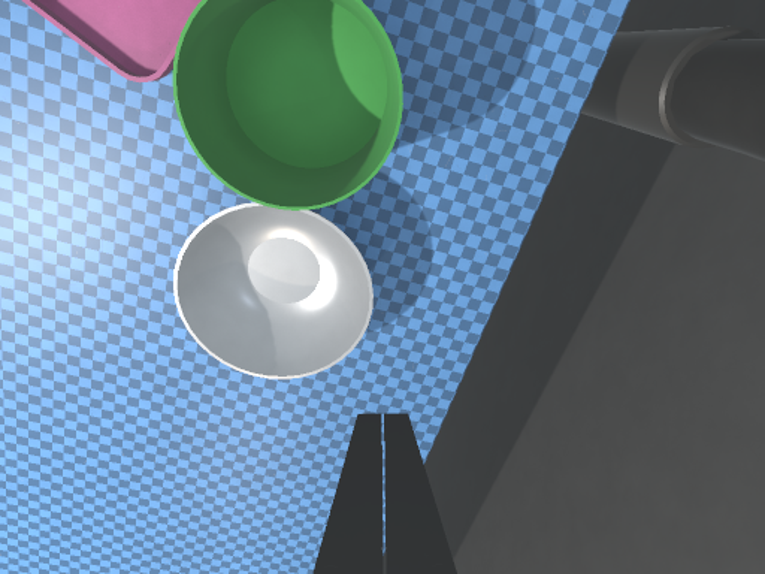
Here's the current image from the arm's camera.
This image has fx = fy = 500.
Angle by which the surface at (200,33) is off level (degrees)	89°
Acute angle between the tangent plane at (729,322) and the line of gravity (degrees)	0°
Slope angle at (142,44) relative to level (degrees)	0°
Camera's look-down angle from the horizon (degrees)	64°
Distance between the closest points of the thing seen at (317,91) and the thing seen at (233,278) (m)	0.01 m
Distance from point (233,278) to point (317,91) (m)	0.18 m
